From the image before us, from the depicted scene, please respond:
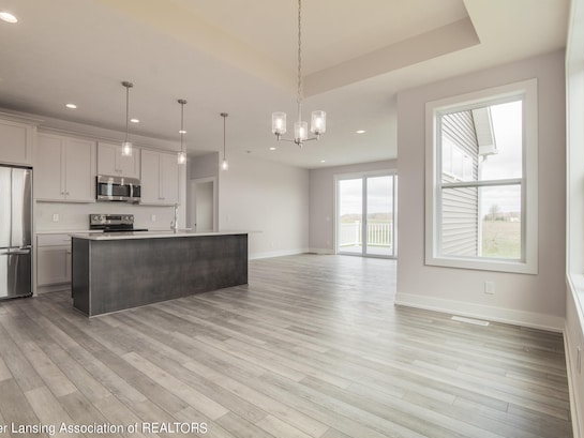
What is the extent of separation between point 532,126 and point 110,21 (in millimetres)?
4026

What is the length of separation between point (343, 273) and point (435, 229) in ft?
9.05

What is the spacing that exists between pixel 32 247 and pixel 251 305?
3.28 metres

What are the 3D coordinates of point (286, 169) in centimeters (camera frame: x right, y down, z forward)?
(-18, -147, 964)

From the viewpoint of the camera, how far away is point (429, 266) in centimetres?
396

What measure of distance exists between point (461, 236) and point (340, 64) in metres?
2.50

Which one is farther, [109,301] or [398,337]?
[109,301]

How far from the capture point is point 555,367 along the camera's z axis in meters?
2.47

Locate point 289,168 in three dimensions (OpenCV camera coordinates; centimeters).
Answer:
(-9, -153, 978)

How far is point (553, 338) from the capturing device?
304cm

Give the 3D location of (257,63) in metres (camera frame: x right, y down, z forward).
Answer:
(-0.40, -1.78, 3.68)

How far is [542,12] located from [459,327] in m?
2.82

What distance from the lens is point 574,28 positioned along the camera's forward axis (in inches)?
95.9

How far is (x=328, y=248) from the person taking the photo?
9988 mm

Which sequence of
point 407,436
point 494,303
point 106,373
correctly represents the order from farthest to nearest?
1. point 494,303
2. point 106,373
3. point 407,436

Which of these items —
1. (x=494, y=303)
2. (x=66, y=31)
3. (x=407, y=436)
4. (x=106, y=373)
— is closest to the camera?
(x=407, y=436)

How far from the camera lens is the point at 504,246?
3.62 m

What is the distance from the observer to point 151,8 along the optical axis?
8.76 feet

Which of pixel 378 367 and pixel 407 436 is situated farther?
pixel 378 367

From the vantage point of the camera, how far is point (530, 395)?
2.09 metres

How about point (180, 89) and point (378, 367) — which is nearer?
point (378, 367)

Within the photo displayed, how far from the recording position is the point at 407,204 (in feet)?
13.4

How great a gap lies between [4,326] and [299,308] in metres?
3.13
